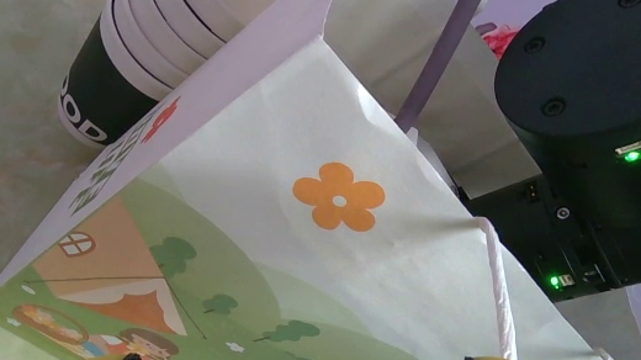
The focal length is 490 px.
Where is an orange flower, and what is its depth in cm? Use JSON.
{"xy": [339, 197], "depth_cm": 13.5}
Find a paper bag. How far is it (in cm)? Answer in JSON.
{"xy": [263, 241], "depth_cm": 15.6}
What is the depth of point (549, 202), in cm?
19.5
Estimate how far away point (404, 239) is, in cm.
14.0
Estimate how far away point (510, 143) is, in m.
0.249
